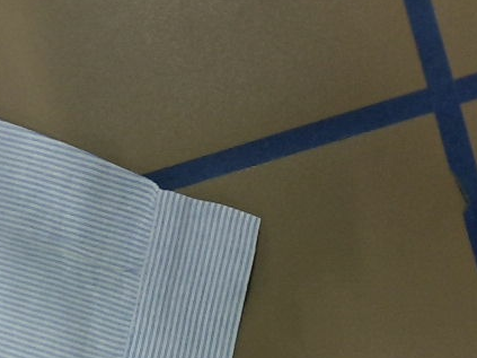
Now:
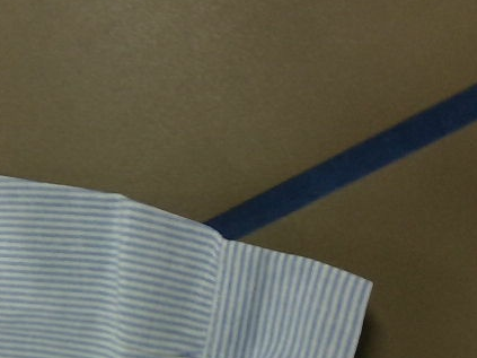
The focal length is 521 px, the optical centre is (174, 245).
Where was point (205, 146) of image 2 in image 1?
[134, 116]
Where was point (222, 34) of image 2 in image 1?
[162, 32]
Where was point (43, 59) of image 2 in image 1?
[20, 22]
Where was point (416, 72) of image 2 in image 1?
[298, 92]
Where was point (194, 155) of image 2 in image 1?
[124, 122]
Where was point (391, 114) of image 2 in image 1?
[274, 120]
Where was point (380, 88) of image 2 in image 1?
[270, 98]
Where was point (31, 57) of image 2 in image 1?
[11, 18]
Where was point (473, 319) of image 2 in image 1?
[303, 283]
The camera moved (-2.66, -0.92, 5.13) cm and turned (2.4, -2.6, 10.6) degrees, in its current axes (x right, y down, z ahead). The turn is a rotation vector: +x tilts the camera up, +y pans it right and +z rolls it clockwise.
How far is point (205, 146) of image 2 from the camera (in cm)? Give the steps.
Match in image 1: (134, 116)
Lens distortion: small
With the camera's turn undone = (134, 116) rotated by (-2.4, 2.6, -10.6) degrees = (137, 146)
Shift in x = 137 - 205 = -68 px
Pixels from centre = 137 - 174 = -37 px
Depth = (focal length * move right - pixels from centre * move ahead) / shift = (521 * (-2.66) - (-37) * 5.13) / (-68) = (-1385.86 - (-189.81)) / (-68) = -1196.05 / (-68) = 17.6 cm
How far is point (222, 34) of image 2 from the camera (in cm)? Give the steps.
Match in image 1: (162, 32)
Lens distortion: small
With the camera's turn undone = (162, 32) rotated by (-2.4, 2.6, -10.6) degrees = (149, 61)
Shift in x = 149 - 222 = -73 px
Pixels from centre = 149 - 174 = -25 px
Depth = (focal length * move right - pixels from centre * move ahead) / shift = (521 * (-2.66) - (-25) * 5.13) / (-73) = (-1385.86 - (-128.25)) / (-73) = -1257.61 / (-73) = 17.2 cm
